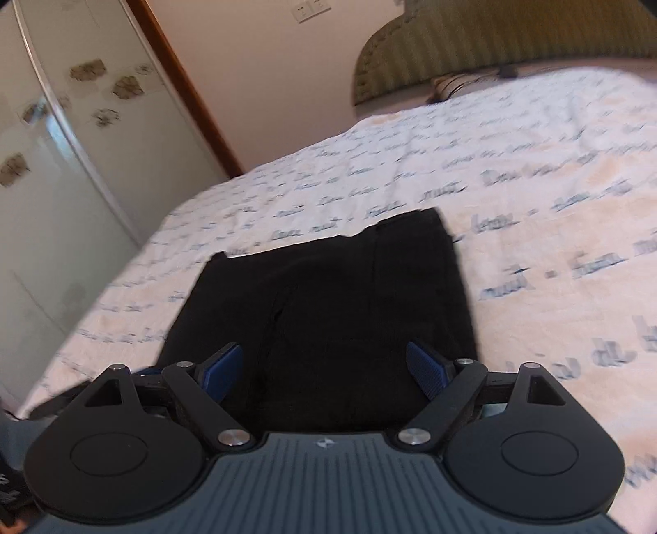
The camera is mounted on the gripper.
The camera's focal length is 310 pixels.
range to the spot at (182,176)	1.29 m
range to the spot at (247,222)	0.46 m
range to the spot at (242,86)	1.31 m
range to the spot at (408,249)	0.20 m
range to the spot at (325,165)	0.50 m
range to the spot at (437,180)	0.30 m
